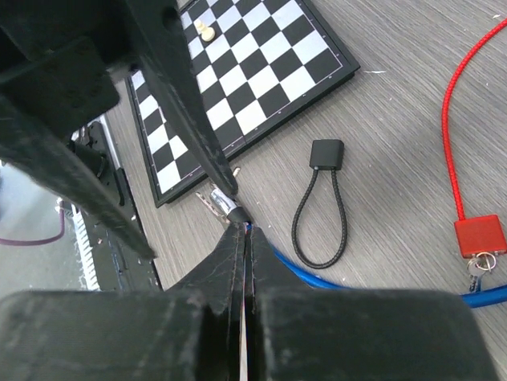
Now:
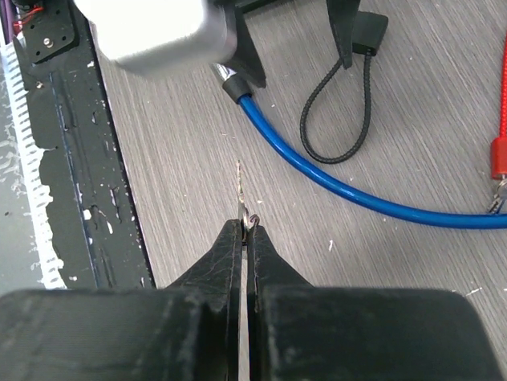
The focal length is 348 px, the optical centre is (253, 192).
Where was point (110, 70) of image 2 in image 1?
[147, 220]
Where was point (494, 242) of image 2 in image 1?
[486, 319]
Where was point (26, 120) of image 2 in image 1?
[92, 270]
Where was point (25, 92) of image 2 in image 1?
[90, 248]
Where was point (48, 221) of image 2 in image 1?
hidden
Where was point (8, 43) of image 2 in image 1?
[78, 213]
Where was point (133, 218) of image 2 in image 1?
hidden
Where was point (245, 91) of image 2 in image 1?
[246, 219]
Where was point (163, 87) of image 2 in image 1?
[186, 226]
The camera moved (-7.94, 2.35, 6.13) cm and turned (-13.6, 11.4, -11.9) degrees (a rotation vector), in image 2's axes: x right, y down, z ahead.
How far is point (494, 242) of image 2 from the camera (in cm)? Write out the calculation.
Match in image 1: (486, 319)
Lens distortion: small
With the camera's turn undone = (486, 319) rotated by (13.6, -11.4, 11.9) degrees = (368, 256)
Parallax in x = 368 - 494 = -126 px
Pixels from centre = 368 - 253 = 115 px
Depth = (focal length * move right - pixels from centre * move ahead) / parallax = (348 * (-7.94) - 115 * 6.13) / (-126) = (-2763.12 - 704.95) / (-126) = -3468.07 / (-126) = 27.5 cm
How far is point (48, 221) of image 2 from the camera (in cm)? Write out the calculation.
Match in image 1: hidden, so can't triangulate
Estimated depth ~ 39.0 cm
